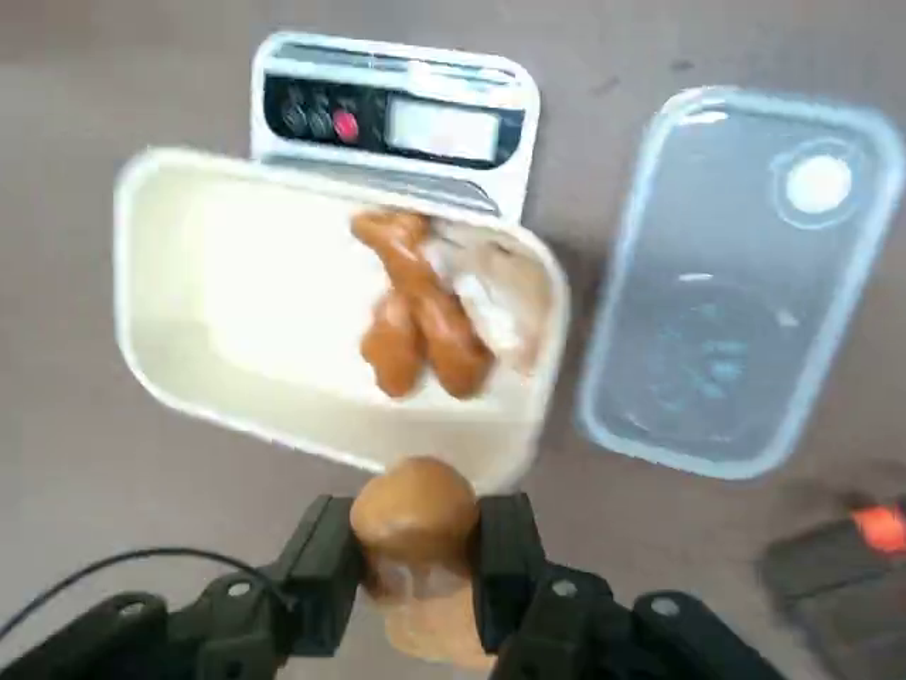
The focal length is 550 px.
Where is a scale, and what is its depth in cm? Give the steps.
Location: (432, 123)
Edges: (252, 78), (533, 145)
Span in pixels = sqrt((533 - 252)^2 + (145 - 78)^2) = 289 px
Real span: about 14.9 cm
Distance = focal length * real span / span in pixels = 550 * 14.9 / 289 = 28.4 cm
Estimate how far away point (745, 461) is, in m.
0.298
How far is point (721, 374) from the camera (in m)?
0.288
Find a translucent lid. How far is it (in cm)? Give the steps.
Location: (762, 201)
Edges: (689, 471), (790, 98)
Span in pixels = sqrt((790 - 689)^2 + (471 - 98)^2) = 386 px
Real span: about 19.3 cm
Distance = focal length * real span / span in pixels = 550 * 19.3 / 386 = 27.5 cm
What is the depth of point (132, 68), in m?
0.313
